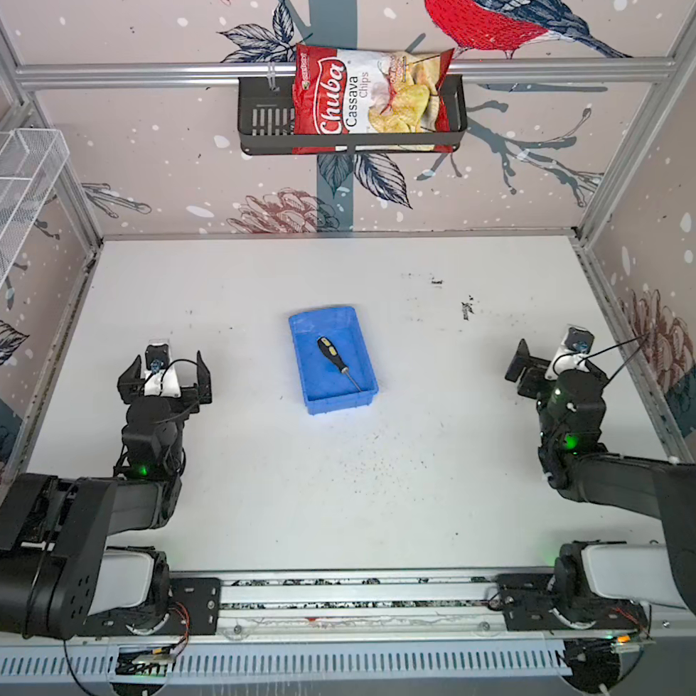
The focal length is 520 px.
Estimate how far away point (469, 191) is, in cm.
119.9
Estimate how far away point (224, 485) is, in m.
0.870
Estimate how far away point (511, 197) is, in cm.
120.6
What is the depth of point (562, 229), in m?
1.287
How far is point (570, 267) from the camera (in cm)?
119.5
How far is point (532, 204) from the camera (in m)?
1.224
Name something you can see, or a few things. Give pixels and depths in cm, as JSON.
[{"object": "black yellow screwdriver", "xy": [324, 343], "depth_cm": 101.0}, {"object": "blue plastic bin", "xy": [326, 389], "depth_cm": 98.3}]
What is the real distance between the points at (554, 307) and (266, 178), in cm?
68.5
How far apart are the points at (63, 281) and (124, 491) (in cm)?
75.0
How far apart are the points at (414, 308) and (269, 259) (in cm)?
37.9
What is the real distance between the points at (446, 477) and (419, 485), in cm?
4.9
